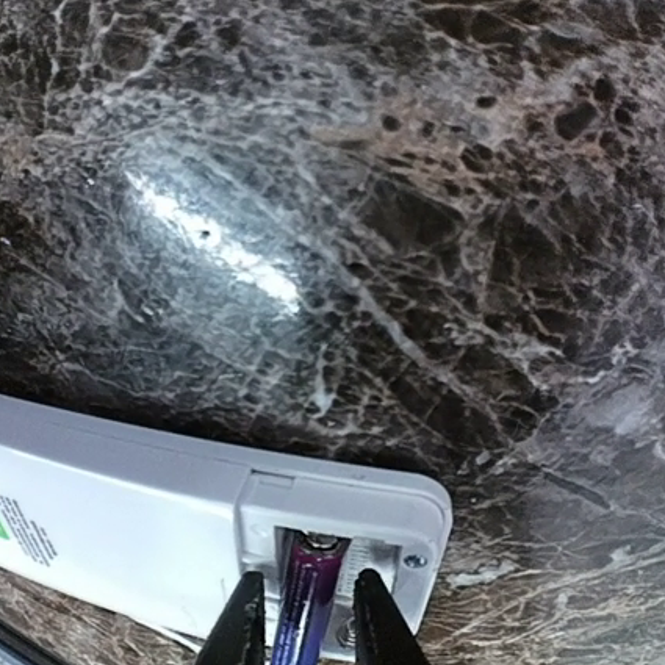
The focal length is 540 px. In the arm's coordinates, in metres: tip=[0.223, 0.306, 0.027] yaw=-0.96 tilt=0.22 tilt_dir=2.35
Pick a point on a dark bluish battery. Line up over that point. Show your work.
Dark bluish battery: pixel (313, 560)
Spot straight below the gripper: (309, 592)
Offset right in the image ≈ 0.001 m
Offset up in the image ≈ 0.012 m
Image right, in the arm's axes = (cos(yaw), sin(yaw)) = (cos(-0.96), sin(-0.96)) = (0.574, -0.819)
Image up, in the arm's axes = (-sin(yaw), cos(yaw)) = (0.819, 0.574)
Move = offset right * image right + offset up * image up = 0.001 * (0.574, -0.819) + 0.012 * (0.819, 0.574) = (0.010, 0.006) m
Goal = tip + move = (0.223, 0.306) + (0.010, 0.006) = (0.233, 0.312) m
Length of the move = sqrt(0.010^2 + 0.006^2) = 0.012 m
Lined up already (within 0.02 m)? 0.012 < 0.02, so yes
